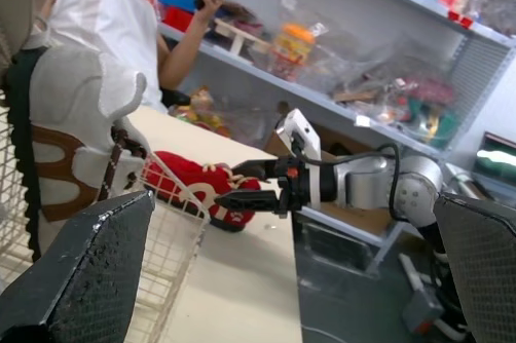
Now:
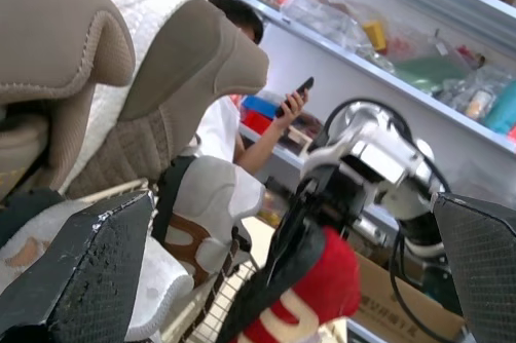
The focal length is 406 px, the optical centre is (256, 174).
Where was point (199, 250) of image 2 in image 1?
[75, 163]
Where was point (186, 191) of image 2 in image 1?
[39, 94]
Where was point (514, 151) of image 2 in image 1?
[445, 15]
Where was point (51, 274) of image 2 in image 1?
on the gripper
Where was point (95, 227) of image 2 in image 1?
on the gripper
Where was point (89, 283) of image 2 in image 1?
on the gripper
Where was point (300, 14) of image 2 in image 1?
out of view
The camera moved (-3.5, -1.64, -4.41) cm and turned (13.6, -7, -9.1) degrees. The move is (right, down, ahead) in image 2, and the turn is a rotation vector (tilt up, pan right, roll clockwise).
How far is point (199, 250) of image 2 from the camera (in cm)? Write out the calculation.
Same point in image 1: (75, 163)
Lens distortion: small
Without the rotation = (75, 163) rotated by (-13.6, 7, 9.1) degrees = (126, 235)
Disparity in x = 126 − 199 = -73 px
Pixels from centre = 126 − 256 = -130 px
Depth = (focal length × move right − pixels from centre × move ahead) ÷ disparity = (406 × (-3.5) − (-130) × (-4.41)) ÷ (-73) = (-1421 − 573.3) ÷ (-73) = -1994.3 ÷ (-73) = 27.3 cm
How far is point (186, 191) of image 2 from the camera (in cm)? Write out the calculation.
Same point in image 1: (39, 94)
Lens distortion: small
Without the rotation = (39, 94) rotated by (-13.6, 7, 9.1) degrees = (110, 166)
Disparity in x = 110 − 186 = -76 px
Pixels from centre = 110 − 256 = -146 px
Depth = (focal length × move right − pixels from centre × move ahead) ÷ disparity = (406 × (-3.5) − (-146) × (-4.41)) ÷ (-76) = (-1421 − 643.86) ÷ (-76) = -2064.86 ÷ (-76) = 27.2 cm
